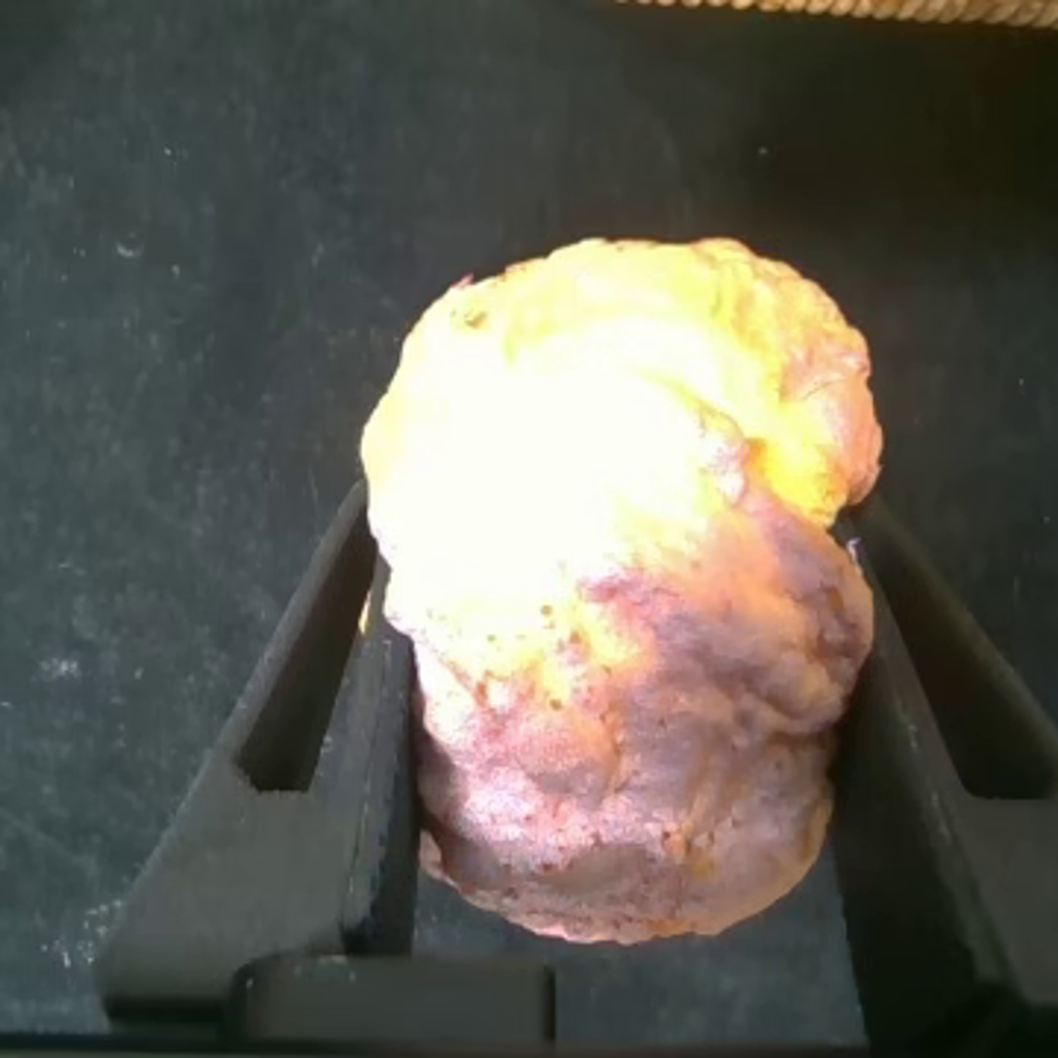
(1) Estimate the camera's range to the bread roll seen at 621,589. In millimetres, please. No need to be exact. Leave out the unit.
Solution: 81
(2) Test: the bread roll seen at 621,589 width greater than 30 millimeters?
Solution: yes
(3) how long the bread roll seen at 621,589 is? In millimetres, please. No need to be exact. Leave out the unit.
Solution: 70
